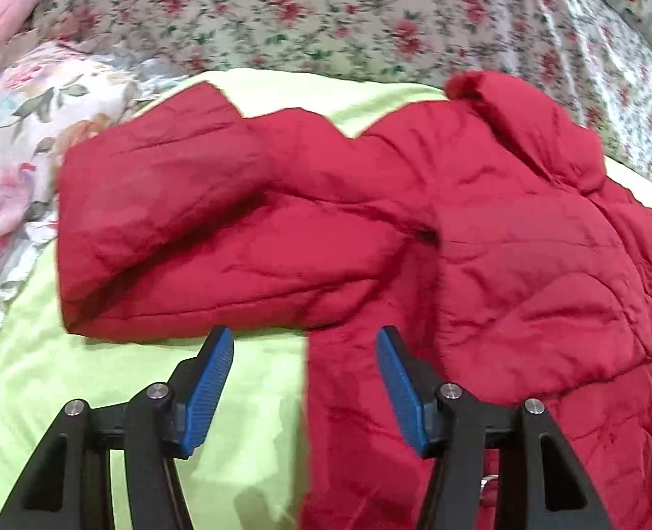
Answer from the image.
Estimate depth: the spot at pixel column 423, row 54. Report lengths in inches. Its depth is about 11.3 in.
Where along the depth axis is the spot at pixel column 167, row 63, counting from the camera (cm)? 28.9 cm, roughly.
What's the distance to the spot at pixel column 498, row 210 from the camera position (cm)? Roughly 14.6 cm.
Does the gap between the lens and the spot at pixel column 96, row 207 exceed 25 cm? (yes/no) No
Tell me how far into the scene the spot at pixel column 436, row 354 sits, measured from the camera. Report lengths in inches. The camera is 5.3 in from the spot at pixel column 436, row 354.
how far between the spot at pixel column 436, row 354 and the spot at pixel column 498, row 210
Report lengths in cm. About 8.5 cm, straight-line.
